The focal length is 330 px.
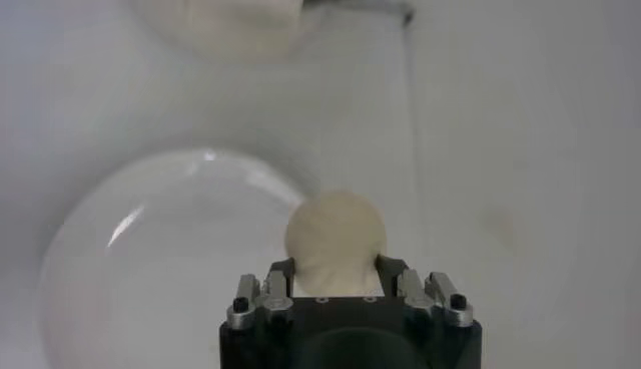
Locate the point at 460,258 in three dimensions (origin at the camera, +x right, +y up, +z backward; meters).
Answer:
(0.236, -0.121, -0.574)

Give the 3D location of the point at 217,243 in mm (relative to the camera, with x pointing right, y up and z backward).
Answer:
(-129, -66, -402)

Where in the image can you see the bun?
[335, 240]

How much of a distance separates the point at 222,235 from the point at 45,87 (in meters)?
0.240

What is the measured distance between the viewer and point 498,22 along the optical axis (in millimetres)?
660

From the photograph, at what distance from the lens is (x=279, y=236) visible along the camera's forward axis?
437 mm

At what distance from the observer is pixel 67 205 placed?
0.341m

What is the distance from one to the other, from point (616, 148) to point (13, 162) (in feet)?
3.612

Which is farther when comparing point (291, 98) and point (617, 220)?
point (617, 220)

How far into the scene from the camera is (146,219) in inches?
14.52

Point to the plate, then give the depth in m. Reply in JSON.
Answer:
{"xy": [150, 251], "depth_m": 0.369}

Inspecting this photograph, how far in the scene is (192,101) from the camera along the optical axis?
1.337 feet

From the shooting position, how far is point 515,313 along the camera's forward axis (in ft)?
2.072

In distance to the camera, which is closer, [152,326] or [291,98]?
[152,326]

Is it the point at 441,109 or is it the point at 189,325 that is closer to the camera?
the point at 189,325

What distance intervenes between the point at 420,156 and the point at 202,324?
41.2cm

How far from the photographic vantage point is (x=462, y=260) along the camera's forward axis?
576mm

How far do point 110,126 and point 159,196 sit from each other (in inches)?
3.63

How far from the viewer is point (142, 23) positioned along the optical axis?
39.0cm
